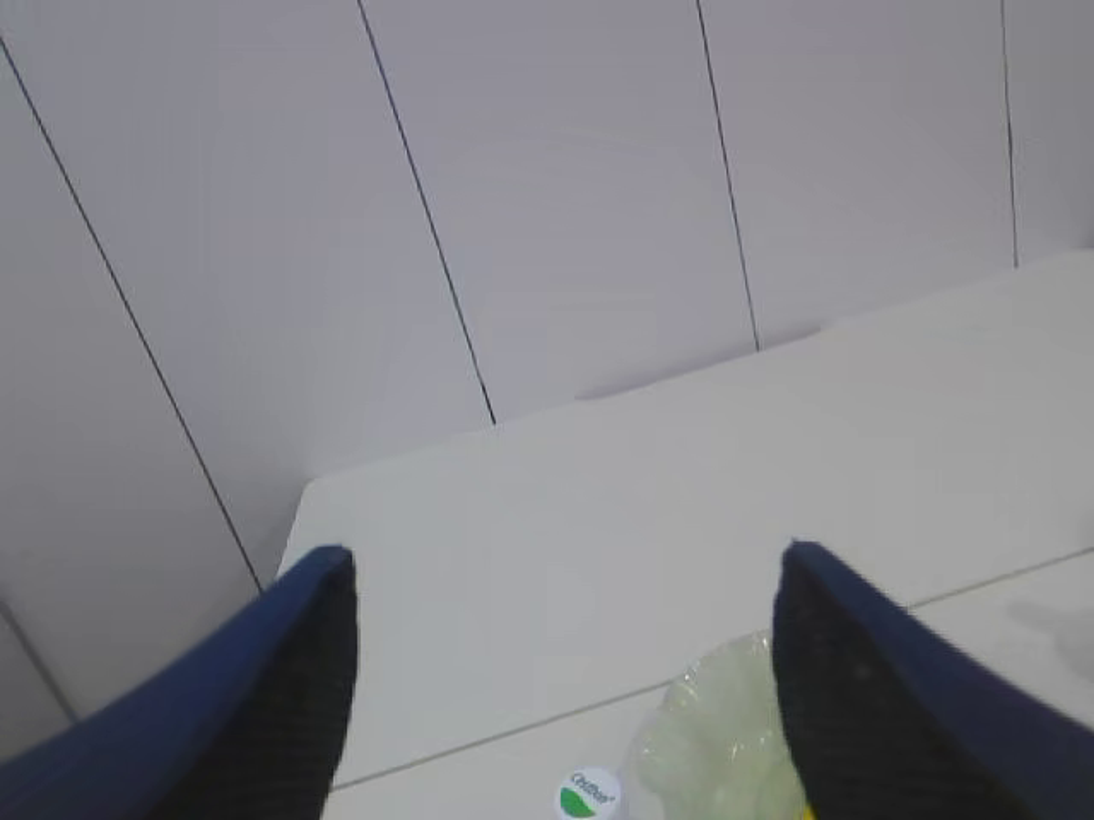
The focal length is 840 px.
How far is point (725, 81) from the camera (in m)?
1.071
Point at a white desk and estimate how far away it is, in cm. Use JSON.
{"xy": [684, 511], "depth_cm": 88.7}
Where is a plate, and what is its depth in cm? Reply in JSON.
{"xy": [708, 743], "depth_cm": 56.3}
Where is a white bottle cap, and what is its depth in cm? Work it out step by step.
Pixel: (588, 793)
Edge pixels: (558, 793), (621, 793)
Span in pixels = 621 − 558 = 63 px
Actual span ≈ 2.7 cm
Depth = focal length × actual span ÷ span in pixels = 840 × 2.7 ÷ 63 = 36.0 cm
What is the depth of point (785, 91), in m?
1.090
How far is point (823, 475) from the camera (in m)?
0.883
